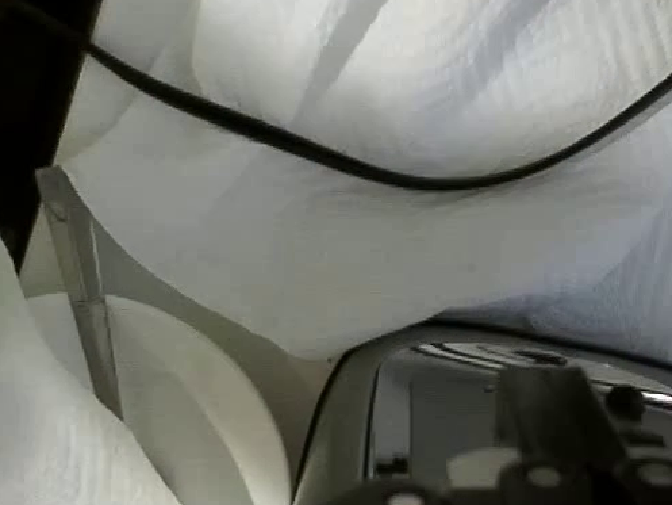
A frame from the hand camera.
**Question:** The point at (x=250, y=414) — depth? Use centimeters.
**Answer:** 42.1 cm

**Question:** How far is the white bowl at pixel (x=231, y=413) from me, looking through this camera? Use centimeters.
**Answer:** 42.6 cm

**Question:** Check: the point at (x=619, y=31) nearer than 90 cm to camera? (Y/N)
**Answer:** Y

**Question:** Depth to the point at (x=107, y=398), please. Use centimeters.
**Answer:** 42.0 cm

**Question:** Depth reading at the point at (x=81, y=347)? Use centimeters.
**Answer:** 41.6 cm

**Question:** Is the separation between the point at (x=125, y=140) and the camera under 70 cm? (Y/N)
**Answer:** Y

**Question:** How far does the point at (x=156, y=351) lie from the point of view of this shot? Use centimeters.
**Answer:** 42.0 cm

